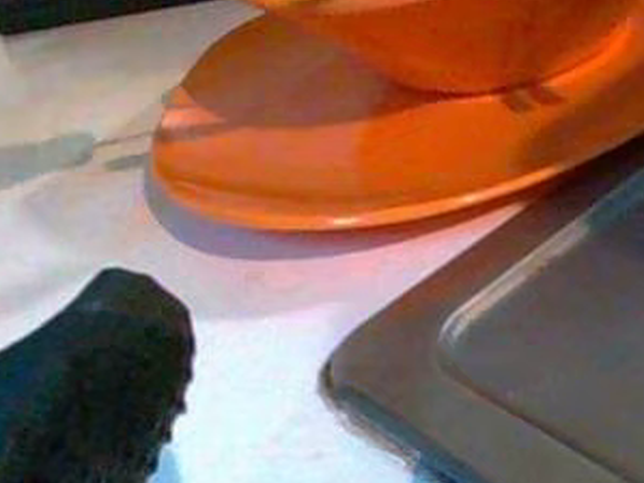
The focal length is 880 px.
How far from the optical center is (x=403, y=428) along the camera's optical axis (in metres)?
0.186

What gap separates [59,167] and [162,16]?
20.2cm

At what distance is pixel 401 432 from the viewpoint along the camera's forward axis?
185 millimetres

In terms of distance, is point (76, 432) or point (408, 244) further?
point (408, 244)

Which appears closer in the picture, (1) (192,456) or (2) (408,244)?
(1) (192,456)

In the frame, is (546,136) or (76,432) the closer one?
(76,432)

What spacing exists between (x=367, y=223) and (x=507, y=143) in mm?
58

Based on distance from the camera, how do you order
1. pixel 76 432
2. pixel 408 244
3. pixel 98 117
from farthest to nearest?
pixel 98 117
pixel 408 244
pixel 76 432

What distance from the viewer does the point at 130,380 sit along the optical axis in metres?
0.086

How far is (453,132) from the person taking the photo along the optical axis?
289 millimetres

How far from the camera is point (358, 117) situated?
31.9 centimetres

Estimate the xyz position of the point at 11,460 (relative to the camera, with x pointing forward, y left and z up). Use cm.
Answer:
(6.6, 2.3, -1.6)

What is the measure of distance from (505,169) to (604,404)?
0.310 feet

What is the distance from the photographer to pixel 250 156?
31.4 cm

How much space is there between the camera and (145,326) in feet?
0.303

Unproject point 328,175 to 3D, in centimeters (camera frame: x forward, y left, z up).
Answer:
(28.8, -0.2, 2.2)

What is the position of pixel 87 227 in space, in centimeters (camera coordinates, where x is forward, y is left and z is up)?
(33.4, 8.8, 0.5)

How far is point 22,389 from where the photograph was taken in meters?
0.073

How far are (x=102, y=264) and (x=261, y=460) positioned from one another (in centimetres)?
12.9

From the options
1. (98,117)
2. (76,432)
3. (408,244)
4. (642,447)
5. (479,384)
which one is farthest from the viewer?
(98,117)

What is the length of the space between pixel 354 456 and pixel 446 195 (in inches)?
3.36

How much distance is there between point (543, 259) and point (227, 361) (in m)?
0.088

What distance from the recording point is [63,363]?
0.256 ft
